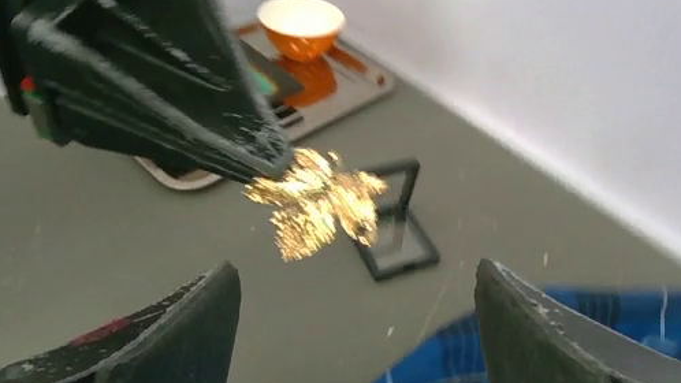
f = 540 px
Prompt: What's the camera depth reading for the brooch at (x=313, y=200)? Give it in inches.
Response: 7 inches

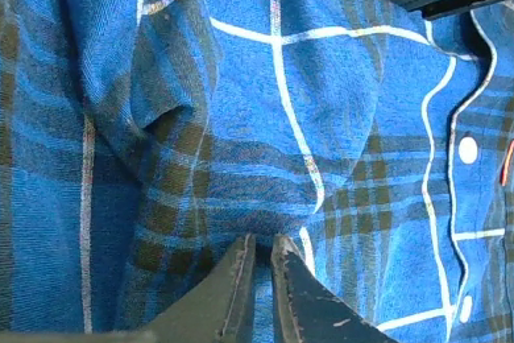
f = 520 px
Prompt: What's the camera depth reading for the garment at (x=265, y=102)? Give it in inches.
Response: 6 inches

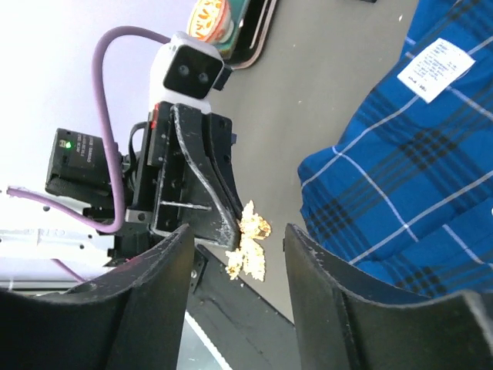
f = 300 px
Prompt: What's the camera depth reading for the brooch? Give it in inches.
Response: 7 inches

